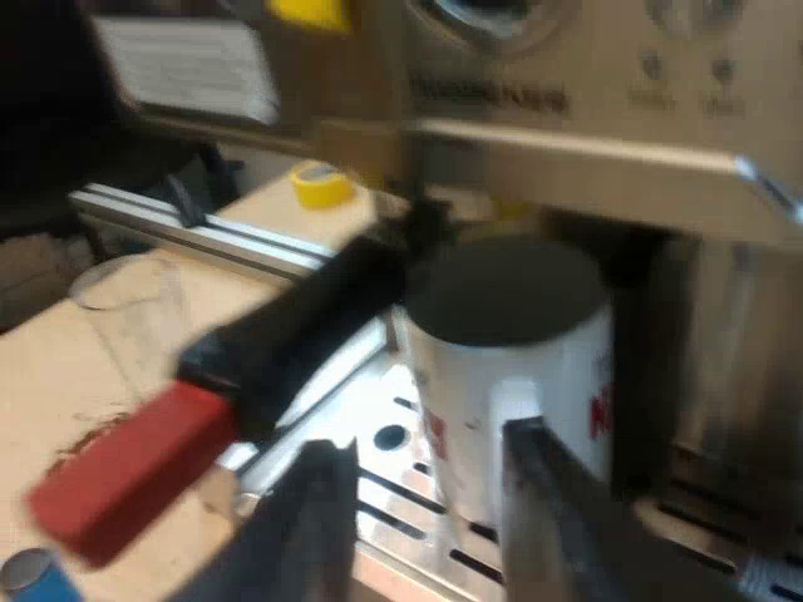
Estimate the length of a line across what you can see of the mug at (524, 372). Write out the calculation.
True span ≈ 7.4 cm
Edges: (422, 399), (612, 350)
Span in pixels = √((612 − 422)² + (399 − 350)²) = 196 px
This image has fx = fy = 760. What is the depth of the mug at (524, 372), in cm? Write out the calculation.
Distance = focal length × true span / span in pixels = 760 × 7.4 / 196 = 28.7 cm
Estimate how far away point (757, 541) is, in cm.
30.4
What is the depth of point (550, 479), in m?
0.093
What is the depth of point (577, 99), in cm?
16.0
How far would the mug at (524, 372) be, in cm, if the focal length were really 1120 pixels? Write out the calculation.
Distance = focal length × true span / span in pixels = 1120 × 7.4 / 196 = 42.3 cm
